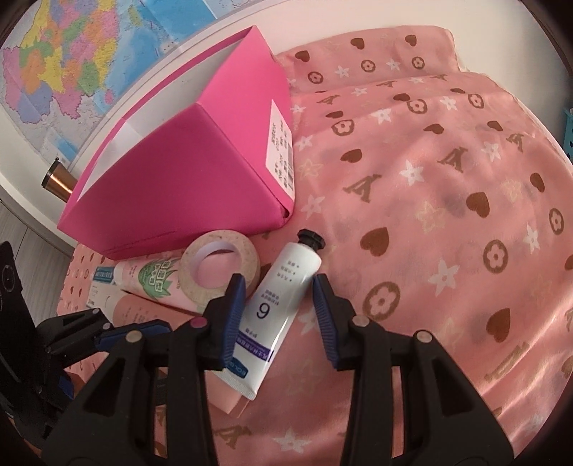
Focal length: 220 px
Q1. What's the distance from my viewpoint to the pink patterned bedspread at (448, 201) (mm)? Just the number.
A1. 109

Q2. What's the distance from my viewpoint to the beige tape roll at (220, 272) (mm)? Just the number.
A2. 149

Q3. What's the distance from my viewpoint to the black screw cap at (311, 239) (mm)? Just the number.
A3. 125

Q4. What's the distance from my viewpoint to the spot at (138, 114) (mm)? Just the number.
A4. 297

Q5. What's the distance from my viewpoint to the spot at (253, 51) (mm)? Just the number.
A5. 147

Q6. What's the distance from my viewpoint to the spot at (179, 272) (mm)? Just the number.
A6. 142

